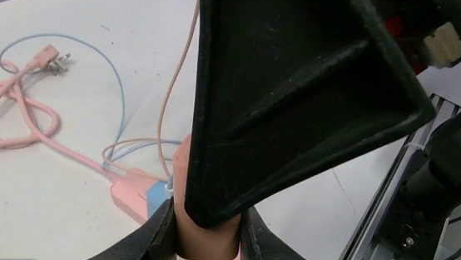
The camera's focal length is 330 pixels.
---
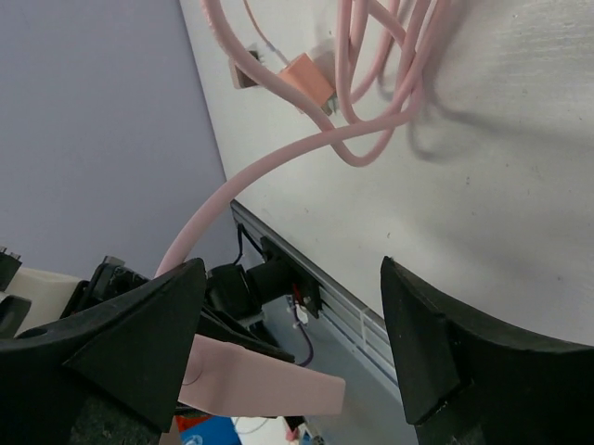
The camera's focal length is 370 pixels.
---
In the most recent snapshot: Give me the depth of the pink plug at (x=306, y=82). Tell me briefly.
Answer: It's roughly 31.0 cm from the lens.
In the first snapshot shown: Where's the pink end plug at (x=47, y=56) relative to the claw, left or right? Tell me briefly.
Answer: That's left.
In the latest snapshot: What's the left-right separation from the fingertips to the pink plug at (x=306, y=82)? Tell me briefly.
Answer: Maybe 0.6 cm right.
